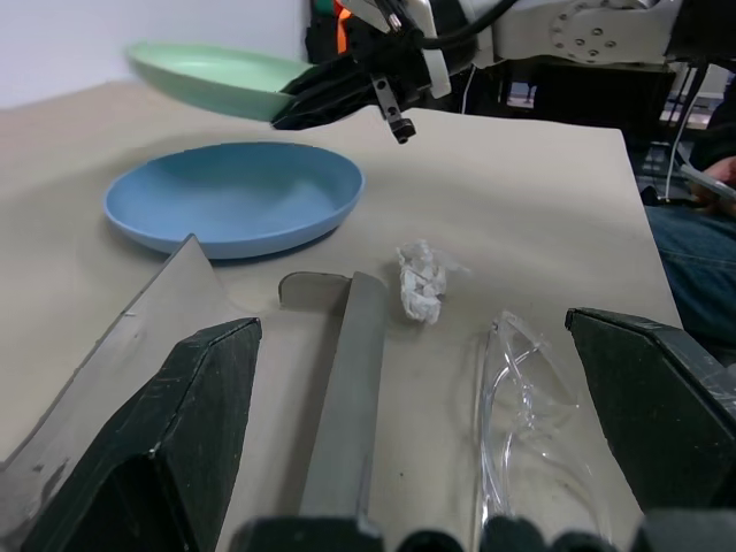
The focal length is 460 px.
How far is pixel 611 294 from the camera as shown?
0.829 feet

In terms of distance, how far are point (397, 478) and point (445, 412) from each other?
3.7 cm

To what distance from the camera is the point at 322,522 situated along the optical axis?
0.049 m

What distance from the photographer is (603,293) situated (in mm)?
253

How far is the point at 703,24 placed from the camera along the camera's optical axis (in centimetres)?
25.1

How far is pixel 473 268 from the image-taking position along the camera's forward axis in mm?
271

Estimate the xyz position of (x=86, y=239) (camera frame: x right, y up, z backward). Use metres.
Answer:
(-0.183, 0.025, -0.294)

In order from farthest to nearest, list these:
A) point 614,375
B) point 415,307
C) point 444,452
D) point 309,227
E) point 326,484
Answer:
point 309,227 → point 415,307 → point 444,452 → point 326,484 → point 614,375

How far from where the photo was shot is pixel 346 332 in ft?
0.621

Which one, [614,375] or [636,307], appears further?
[636,307]

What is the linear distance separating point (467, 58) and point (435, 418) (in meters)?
0.227

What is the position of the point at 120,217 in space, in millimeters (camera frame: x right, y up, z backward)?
(-164, 40, -299)

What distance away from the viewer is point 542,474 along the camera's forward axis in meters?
0.162

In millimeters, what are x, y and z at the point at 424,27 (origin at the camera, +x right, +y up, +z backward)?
(33, 144, -257)

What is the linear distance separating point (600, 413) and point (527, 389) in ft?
0.361

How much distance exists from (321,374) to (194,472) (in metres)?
0.135

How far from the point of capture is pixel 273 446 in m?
0.168

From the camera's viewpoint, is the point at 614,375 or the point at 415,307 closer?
the point at 614,375

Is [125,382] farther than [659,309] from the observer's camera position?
No

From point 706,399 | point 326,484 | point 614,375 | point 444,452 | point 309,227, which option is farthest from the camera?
point 309,227

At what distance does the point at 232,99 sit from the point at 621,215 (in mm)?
284

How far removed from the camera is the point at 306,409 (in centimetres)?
18.3

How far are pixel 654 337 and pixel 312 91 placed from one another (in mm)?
267
